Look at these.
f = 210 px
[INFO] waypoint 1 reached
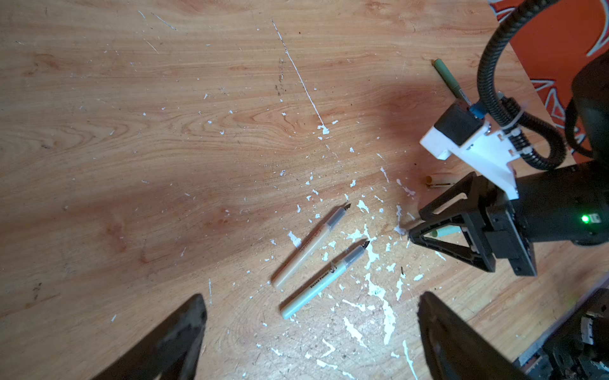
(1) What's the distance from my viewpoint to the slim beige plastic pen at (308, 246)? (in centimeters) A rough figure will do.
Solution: Around 23 centimetres.
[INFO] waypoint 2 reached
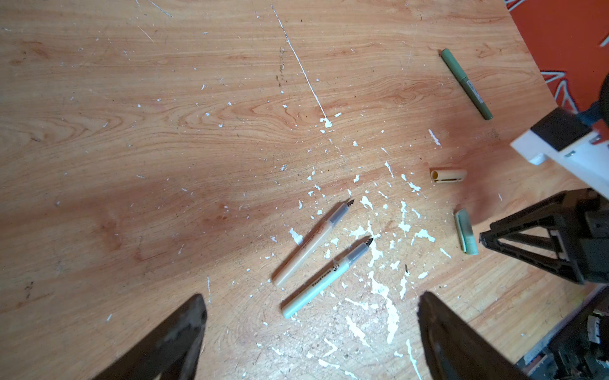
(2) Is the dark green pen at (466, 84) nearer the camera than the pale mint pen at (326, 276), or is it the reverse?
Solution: The pale mint pen.
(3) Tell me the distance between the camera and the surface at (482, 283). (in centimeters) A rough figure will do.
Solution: Around 29 centimetres.
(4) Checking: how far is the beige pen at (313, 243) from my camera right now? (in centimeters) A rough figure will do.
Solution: Around 23 centimetres.
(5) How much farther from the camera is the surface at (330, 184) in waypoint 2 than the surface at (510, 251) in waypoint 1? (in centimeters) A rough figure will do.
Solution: 8 centimetres.
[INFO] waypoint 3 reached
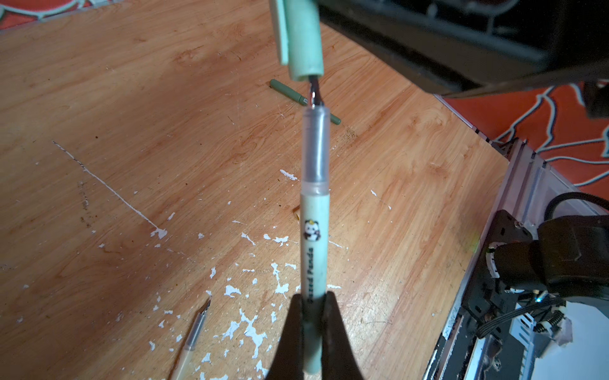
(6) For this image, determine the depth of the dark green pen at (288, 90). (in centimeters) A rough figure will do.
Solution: Around 37 centimetres.
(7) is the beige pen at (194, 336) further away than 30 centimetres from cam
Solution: No.
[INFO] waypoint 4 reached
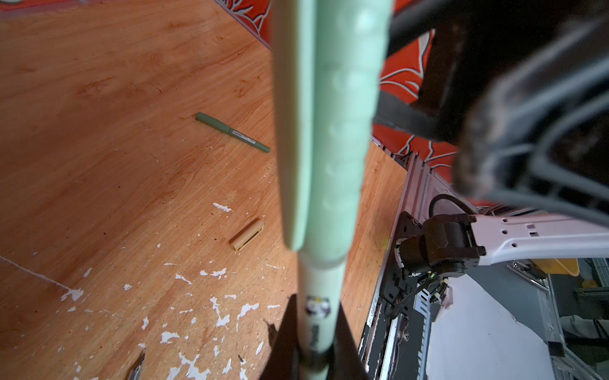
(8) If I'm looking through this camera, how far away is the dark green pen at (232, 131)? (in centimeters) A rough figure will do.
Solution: Around 39 centimetres.
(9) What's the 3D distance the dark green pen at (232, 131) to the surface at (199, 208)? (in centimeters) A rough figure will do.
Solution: Around 14 centimetres.
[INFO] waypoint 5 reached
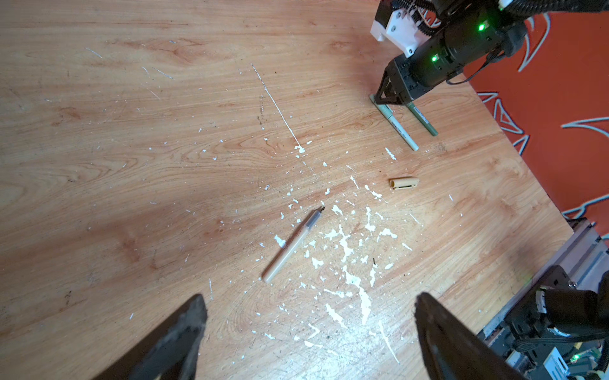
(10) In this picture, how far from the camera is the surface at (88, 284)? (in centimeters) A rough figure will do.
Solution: Around 22 centimetres.
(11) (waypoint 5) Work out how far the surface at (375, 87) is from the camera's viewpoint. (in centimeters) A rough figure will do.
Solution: Around 46 centimetres.
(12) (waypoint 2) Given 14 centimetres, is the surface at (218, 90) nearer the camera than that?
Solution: No.
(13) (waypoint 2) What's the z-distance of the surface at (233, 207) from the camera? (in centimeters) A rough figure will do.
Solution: Around 22 centimetres.
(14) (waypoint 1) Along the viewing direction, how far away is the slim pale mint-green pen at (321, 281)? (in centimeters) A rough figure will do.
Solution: Around 23 centimetres.
